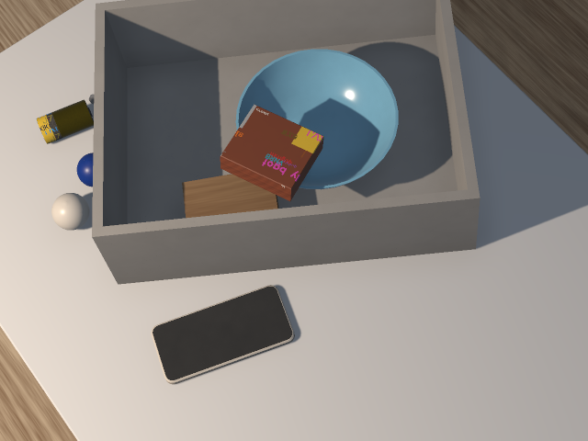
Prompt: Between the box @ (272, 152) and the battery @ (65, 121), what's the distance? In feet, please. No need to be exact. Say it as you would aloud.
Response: one foot

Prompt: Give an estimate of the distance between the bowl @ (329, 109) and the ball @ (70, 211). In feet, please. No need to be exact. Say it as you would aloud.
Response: one foot

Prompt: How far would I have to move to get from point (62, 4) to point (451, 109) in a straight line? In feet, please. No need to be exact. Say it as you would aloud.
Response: four feet

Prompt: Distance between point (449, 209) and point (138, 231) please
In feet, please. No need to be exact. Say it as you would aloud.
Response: one foot

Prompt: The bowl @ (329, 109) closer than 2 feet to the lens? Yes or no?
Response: no

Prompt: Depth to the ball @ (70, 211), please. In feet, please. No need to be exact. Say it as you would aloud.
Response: five feet

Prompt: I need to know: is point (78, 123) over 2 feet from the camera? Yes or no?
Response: yes

